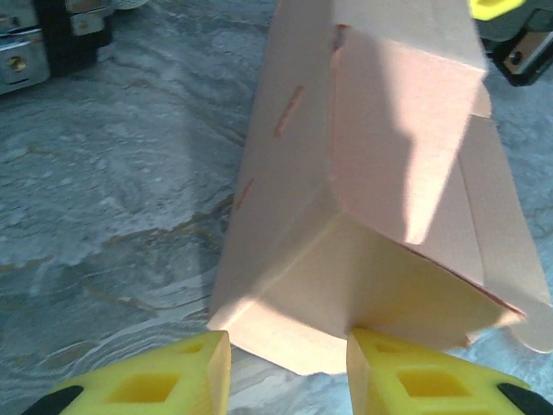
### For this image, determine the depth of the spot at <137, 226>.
15 cm

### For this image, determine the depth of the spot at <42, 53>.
15 cm

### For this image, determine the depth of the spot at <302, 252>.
7 cm

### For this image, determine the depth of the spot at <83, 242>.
14 cm

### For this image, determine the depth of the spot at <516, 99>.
32 cm

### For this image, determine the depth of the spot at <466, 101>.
9 cm

